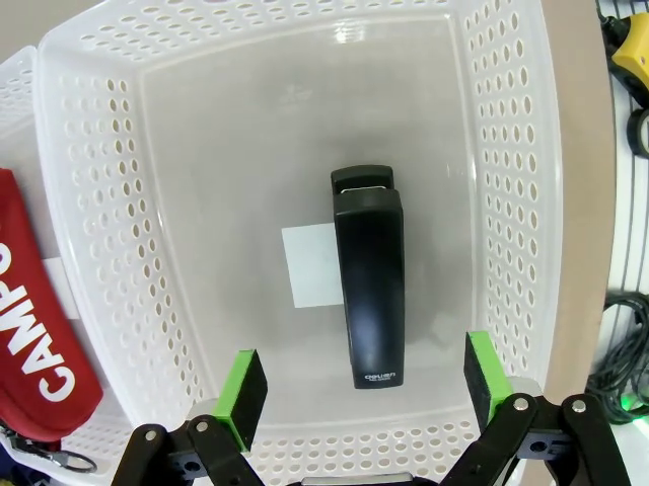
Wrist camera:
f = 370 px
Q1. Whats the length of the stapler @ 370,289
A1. About 11.9 cm

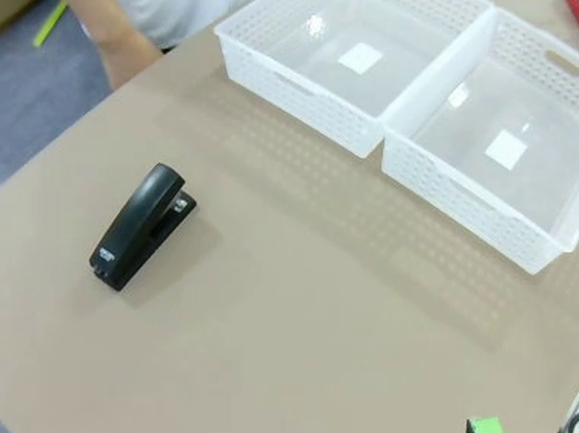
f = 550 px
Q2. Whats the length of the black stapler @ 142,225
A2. About 11.7 cm

